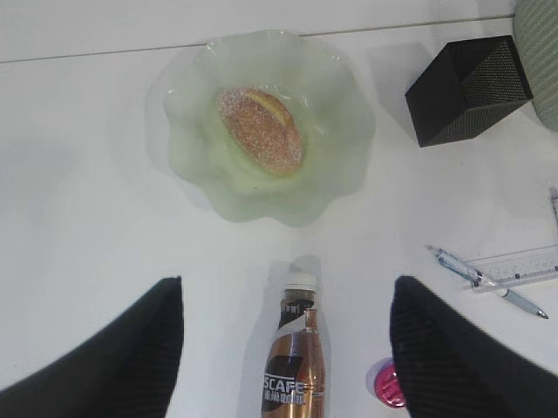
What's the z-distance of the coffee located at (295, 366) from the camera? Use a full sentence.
Relative to the camera, the coffee located at (295, 366) sits at a depth of 388 mm.

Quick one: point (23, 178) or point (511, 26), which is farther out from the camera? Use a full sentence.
Comparing point (23, 178) and point (511, 26), the more distant object is point (511, 26).

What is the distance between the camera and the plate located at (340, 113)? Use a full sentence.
The distance between the camera and the plate located at (340, 113) comes out to 477 mm.

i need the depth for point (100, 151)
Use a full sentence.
From the viewpoint of this photo, point (100, 151) is 469 mm away.

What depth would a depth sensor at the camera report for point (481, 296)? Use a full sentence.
The distance between the camera and point (481, 296) comes out to 477 mm.

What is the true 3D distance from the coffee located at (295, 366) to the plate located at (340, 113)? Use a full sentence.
The 3D distance between the coffee located at (295, 366) and the plate located at (340, 113) comes to 266 mm.

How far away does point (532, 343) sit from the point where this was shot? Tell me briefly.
The range from the camera to point (532, 343) is 471 mm.

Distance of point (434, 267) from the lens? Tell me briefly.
Point (434, 267) appears at a camera distance of 478 mm.

